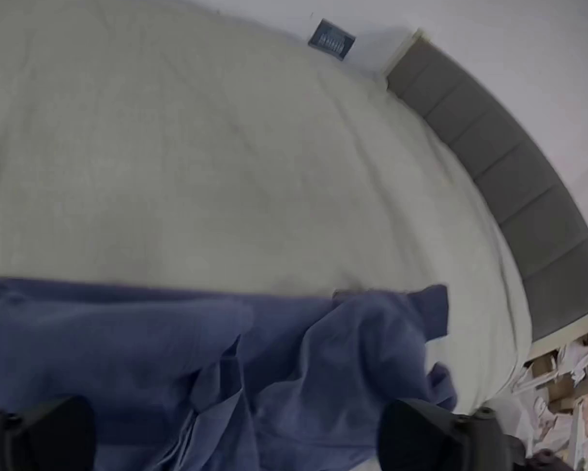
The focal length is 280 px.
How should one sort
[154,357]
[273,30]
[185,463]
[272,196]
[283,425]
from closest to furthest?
[185,463] < [154,357] < [283,425] < [272,196] < [273,30]

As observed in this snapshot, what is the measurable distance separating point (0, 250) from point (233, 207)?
0.190 m

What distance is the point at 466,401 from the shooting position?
0.993 ft

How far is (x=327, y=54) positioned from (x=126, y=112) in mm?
993

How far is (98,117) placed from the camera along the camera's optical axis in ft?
0.671

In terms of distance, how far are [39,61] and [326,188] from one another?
1.324ft

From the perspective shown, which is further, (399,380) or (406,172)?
(406,172)

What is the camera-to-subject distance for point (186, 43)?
383 mm

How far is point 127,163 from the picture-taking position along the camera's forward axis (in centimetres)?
19.9

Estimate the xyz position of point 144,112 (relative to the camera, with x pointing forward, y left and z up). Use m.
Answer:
(0.239, 0.146, 0.132)

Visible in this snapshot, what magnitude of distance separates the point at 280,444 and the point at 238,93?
15.66 inches

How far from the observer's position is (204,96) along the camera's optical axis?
12.12 inches

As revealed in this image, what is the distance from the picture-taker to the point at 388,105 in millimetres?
808

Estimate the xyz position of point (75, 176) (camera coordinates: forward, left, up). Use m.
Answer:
(0.166, 0.166, 0.052)

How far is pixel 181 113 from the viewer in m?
0.268

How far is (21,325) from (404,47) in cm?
140.0

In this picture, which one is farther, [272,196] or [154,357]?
[272,196]

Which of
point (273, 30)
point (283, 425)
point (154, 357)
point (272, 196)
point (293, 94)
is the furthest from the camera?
point (273, 30)

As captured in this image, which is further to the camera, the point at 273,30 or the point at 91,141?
the point at 273,30

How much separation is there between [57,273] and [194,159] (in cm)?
15.9

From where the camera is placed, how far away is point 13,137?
0.467 ft

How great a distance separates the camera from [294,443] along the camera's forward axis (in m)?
0.147

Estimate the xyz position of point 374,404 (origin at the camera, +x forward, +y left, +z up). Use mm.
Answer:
(168, -62, -116)
